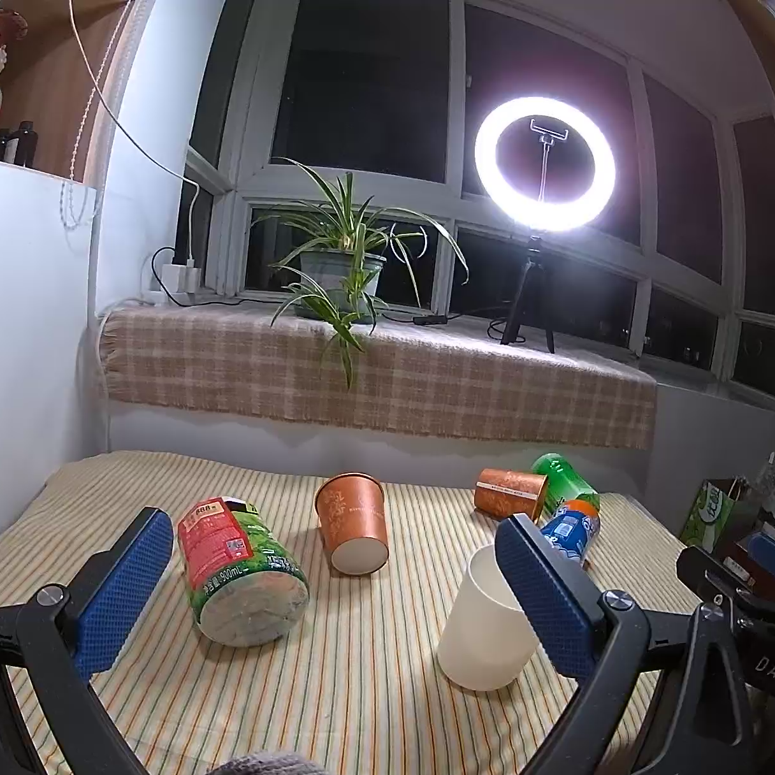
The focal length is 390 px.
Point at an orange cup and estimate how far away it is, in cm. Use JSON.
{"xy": [348, 501], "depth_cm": 35.7}
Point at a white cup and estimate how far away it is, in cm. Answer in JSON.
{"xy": [486, 645], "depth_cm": 19.7}
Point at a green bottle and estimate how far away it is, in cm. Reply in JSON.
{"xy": [568, 484], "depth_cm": 43.5}
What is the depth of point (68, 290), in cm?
45.1
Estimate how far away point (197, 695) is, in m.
0.194
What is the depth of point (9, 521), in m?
0.355
